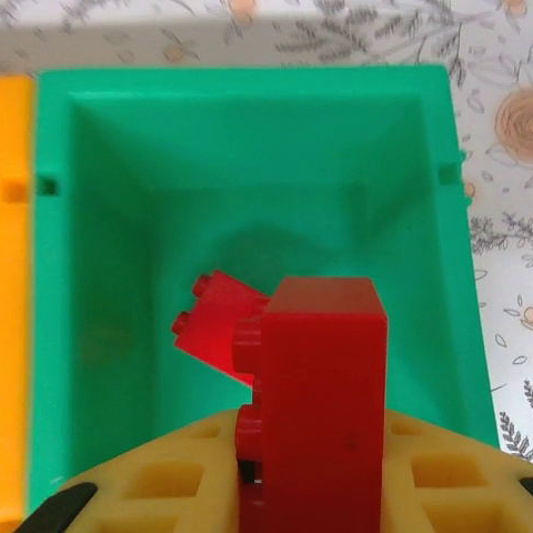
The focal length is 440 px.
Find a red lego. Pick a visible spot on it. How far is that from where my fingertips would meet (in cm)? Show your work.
Where the fingertips would meet: at (306, 431), depth: about 9.3 cm
Red lego: at (227, 300), depth: about 15.7 cm
Ahead = object depth - fingertip depth = 15.7 - 9.3 = 6.4 cm
Right of the fingertips: about -2.8 cm
Down from the fingertips: about -2.3 cm
Straight-line distance = sqrt(ahead^2 + right^2 + down^2) = sqrt(6.4^2 + (-2.8)^2 + (-2.3)^2) = 7.4 cm
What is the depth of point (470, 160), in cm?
20.9
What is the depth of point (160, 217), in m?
0.20
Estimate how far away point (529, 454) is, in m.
0.19
